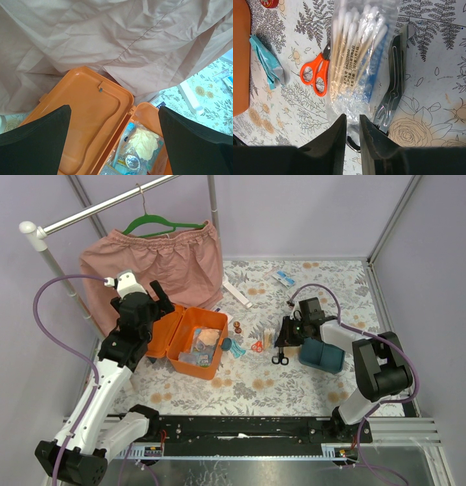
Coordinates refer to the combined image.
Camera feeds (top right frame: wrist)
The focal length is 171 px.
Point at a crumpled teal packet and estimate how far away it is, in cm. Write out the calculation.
Position in the image: (266, 59)
Edge pixels: (258, 38), (278, 83)
Size in the image = √((278 − 258)² + (83 − 38)²) = 49 px
Actual size ≈ 6.3 cm
Distance = focal length × actual size ÷ size in the image = 171 × 6.3 ÷ 49 = 22.0 cm
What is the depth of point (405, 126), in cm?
15.9
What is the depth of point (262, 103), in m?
0.29
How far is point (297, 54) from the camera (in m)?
0.20
